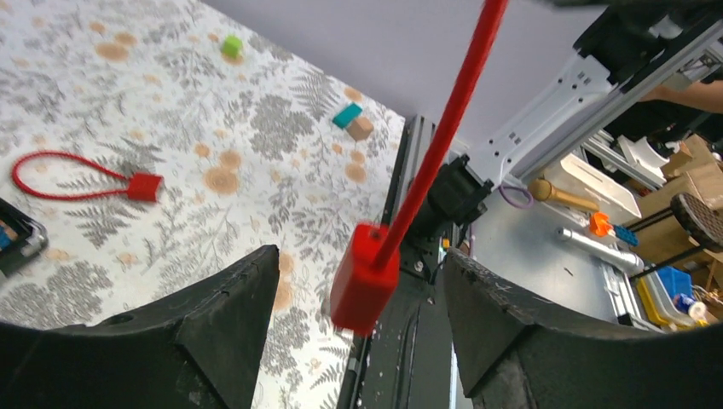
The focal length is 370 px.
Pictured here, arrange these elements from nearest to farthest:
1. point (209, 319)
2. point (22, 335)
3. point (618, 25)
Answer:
point (22, 335), point (209, 319), point (618, 25)

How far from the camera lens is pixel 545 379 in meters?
0.06

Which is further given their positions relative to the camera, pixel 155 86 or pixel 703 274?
pixel 703 274

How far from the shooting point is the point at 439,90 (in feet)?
2.54

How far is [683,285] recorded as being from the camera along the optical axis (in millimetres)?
2338

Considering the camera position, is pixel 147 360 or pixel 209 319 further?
pixel 209 319

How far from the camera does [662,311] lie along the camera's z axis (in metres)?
2.23

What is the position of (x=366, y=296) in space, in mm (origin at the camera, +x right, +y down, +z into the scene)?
(1, 31, 128)

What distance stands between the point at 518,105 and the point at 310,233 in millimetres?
532

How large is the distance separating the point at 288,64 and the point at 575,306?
719 millimetres

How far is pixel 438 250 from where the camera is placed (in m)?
0.59

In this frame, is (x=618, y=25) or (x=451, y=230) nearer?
(x=618, y=25)

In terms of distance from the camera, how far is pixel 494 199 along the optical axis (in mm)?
763

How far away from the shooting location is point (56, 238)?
0.37 meters

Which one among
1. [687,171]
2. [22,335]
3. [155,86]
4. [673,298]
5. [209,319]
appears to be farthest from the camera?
[687,171]

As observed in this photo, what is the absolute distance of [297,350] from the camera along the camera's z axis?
0.41 m

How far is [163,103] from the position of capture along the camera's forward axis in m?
0.52

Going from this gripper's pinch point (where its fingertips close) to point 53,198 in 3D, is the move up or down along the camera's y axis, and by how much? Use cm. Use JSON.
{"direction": "up", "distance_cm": 2.9}

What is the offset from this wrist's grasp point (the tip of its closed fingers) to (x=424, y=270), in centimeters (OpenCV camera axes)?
(9.4, 7.5, 40.4)

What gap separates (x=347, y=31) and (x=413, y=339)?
0.58 metres

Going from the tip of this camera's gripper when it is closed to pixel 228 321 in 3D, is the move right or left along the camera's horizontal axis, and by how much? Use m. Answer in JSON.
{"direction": "left", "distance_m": 0.032}

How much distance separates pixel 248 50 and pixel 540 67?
0.56m

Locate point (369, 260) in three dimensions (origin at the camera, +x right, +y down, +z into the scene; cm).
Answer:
(0.2, 1.8, 12.9)

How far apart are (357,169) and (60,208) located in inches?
15.81

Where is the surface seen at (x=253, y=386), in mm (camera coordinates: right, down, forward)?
(-35, 56, 115)

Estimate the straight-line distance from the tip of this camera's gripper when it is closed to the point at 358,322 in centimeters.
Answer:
2.7

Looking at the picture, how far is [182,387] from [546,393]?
0.221 ft
